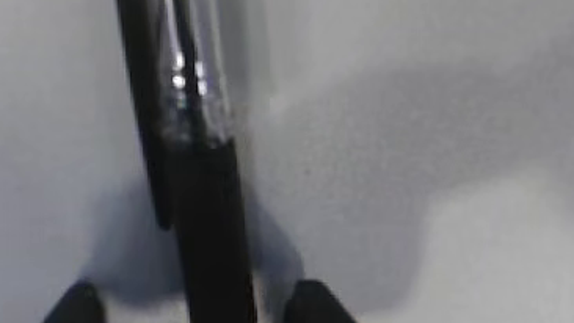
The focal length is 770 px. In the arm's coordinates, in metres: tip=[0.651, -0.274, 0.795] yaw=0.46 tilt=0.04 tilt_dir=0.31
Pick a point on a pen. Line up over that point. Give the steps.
Pen: at (198, 160)
Where the gripper would land: (189, 305)
Error right in the image ≈ 0.001 m
Error up in the image ≈ 0.029 m
Image right, in the arm's axes = (cos(yaw), sin(yaw)) = (cos(0.46), sin(0.46)) = (0.896, 0.444)
Image up, in the arm's axes = (-sin(yaw), cos(yaw)) = (-0.444, 0.896)
Move = error right × image right + error up × image up = 0.001 × (0.896, 0.444) + 0.029 × (-0.444, 0.896) = (-0.012, 0.026) m
New position = tip + move = (0.651, -0.274) + (-0.012, 0.026) = (0.639, -0.248) m
Length of the move = √((-0.012)² + 0.026²) = 0.029 m
Lined up before moving (within 0.02 m)? 0.029 ≥ 0.02, so no
